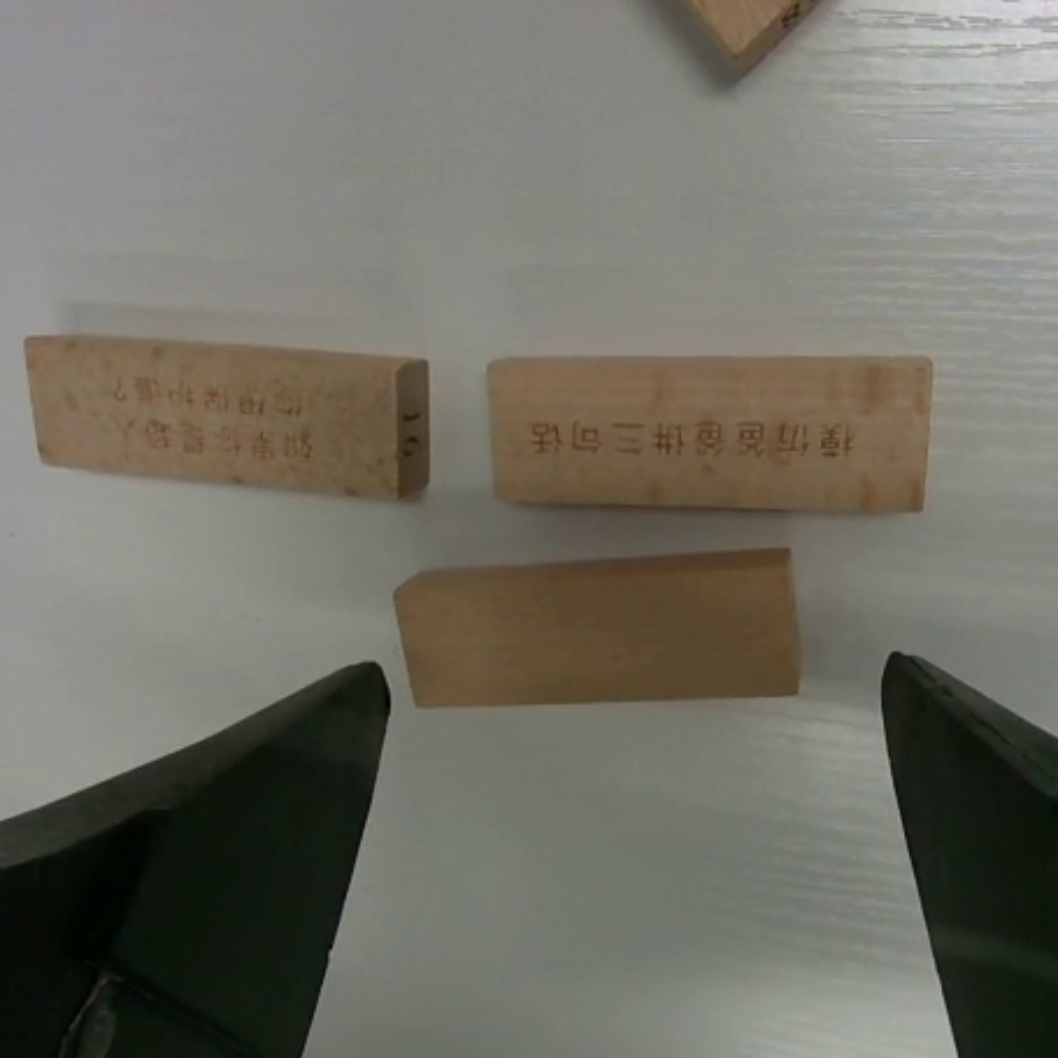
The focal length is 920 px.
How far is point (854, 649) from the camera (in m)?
0.177
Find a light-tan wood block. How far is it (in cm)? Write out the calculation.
Position in the image: (301, 419)
Edge pixels: (33, 400), (427, 431)
Size in the image = √((427 − 33)² + (431 − 400)²) = 395 px
Physical size ≈ 7.7 cm
Distance from the camera = focal length × physical size / size in the image = 920 × 7.7 / 395 = 17.9 cm
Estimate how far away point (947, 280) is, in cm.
15.5
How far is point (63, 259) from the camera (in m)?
0.180
